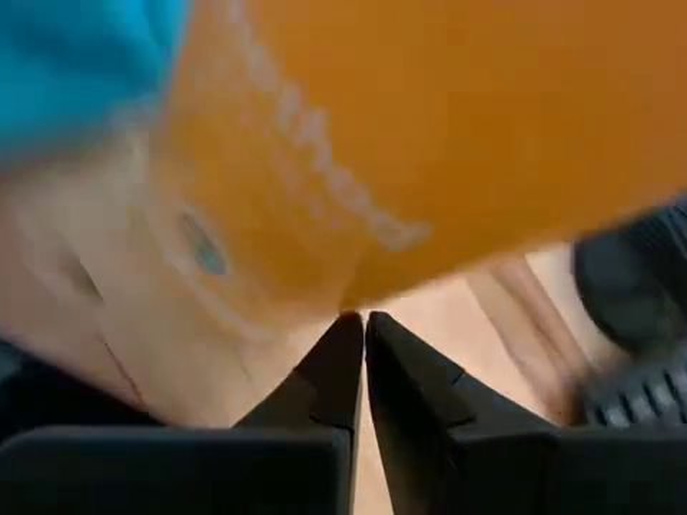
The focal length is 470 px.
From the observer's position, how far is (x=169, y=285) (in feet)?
0.52

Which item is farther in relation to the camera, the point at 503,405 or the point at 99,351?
the point at 99,351

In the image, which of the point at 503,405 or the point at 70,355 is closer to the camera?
the point at 503,405

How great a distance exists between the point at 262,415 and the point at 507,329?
0.20m

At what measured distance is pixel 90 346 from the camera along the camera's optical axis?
14.3cm

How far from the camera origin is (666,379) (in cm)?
25.0

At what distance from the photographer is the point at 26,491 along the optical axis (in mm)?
34

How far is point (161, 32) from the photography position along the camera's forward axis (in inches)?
5.96

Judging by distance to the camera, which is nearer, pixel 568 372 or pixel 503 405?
pixel 503 405

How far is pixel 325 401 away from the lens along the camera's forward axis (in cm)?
6.5

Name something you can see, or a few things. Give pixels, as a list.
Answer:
- orange bottle (490, 129)

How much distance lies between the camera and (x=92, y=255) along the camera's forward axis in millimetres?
149

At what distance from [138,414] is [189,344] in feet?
0.09

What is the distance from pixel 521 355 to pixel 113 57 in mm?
217

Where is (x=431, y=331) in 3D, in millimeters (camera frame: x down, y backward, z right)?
(34, -213, 40)

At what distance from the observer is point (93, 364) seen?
14.2 cm

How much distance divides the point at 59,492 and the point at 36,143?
148mm

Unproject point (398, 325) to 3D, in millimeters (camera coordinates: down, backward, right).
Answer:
(14, -97, 11)
